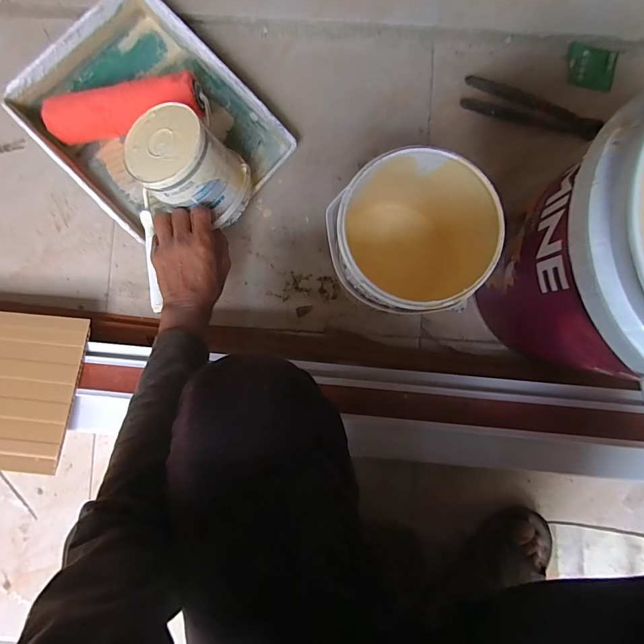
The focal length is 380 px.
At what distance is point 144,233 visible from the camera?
0.539 m

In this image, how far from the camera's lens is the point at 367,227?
1.929 feet

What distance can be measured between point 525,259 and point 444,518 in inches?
15.53

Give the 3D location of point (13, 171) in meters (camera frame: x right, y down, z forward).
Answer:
(-0.490, -0.239, 0.599)

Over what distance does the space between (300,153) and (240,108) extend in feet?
0.368

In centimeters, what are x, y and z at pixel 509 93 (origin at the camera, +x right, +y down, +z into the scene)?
(29.2, -35.7, 59.9)

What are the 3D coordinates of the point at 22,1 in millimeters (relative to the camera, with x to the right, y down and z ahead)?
(-484, -519, 607)

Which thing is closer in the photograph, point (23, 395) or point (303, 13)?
point (23, 395)

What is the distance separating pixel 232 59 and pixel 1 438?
0.650 meters

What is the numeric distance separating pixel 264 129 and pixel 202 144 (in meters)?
0.184

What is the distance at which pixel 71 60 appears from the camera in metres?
0.571

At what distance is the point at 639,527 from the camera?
60.4 centimetres

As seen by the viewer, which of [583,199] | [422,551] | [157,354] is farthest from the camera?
[422,551]

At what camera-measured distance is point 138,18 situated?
60.2cm

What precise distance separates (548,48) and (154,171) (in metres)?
0.643

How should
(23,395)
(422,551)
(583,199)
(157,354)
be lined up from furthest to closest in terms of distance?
(422,551) > (23,395) > (157,354) > (583,199)

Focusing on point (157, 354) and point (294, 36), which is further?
point (294, 36)

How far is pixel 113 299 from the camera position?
0.595 m

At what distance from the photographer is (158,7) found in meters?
0.556

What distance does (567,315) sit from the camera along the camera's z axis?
1.300 ft

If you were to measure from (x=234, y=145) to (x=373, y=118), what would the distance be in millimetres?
228

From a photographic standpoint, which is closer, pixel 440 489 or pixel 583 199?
pixel 583 199

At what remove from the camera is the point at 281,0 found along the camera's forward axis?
0.612 meters
